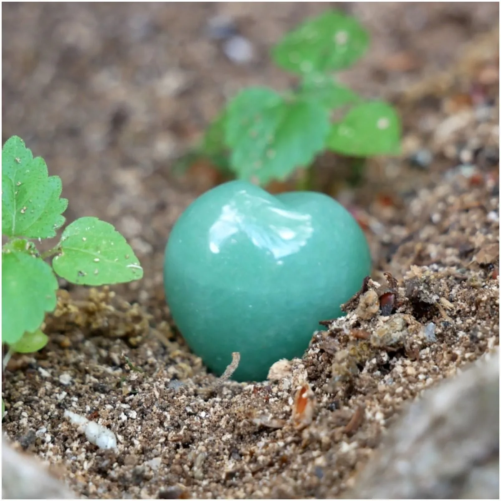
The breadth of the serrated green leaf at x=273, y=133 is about 1.4 cm.
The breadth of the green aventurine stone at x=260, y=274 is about 2.3 cm.
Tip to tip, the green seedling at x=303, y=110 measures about 3.1 cm.
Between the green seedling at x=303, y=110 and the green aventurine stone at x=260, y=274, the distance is 3.2 cm.
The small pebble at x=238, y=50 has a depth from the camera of 16.7 cm.
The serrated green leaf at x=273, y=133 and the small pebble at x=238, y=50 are 4.7 cm apart.
